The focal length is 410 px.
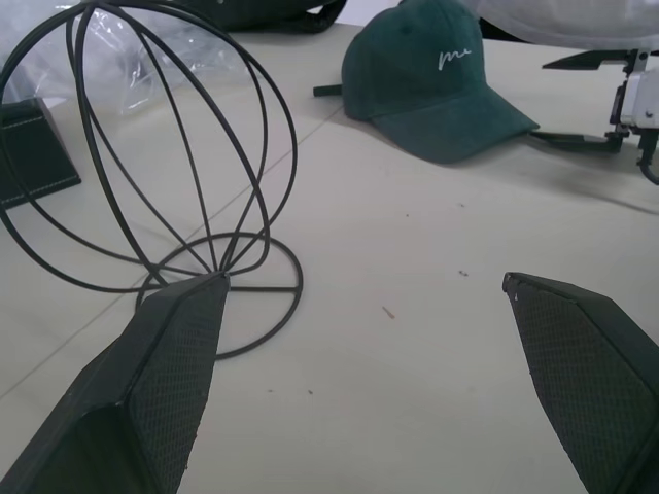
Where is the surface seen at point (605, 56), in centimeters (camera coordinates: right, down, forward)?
(25.1, -18.0, 36.5)

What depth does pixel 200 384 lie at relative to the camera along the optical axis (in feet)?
0.264

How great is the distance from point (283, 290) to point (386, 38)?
0.302m

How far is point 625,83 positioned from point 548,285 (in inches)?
13.99

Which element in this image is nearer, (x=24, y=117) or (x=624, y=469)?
(x=624, y=469)

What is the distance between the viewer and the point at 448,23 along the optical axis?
1.367 ft

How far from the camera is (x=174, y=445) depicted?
0.068 meters

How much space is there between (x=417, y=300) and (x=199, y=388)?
0.709 feet

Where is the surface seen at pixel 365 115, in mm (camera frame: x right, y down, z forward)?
(39, -155, 459)

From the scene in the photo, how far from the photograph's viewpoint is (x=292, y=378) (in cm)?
24.3

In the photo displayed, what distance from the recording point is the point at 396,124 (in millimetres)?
435

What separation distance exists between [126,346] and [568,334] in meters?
0.079

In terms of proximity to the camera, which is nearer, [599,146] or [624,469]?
[624,469]

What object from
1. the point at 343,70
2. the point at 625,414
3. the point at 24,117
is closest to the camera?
the point at 625,414

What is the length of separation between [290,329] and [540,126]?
33.2 centimetres

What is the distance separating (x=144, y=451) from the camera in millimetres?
60

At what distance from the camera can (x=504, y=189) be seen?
0.362 meters

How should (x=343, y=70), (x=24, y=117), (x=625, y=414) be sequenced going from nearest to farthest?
(x=625, y=414) < (x=24, y=117) < (x=343, y=70)

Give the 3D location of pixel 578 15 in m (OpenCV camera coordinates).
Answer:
(0.390, -0.374, 0.631)

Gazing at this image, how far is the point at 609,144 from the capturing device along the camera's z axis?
370 mm

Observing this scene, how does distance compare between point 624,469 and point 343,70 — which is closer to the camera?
point 624,469

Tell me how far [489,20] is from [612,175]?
0.505 meters

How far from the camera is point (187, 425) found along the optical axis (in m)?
0.074
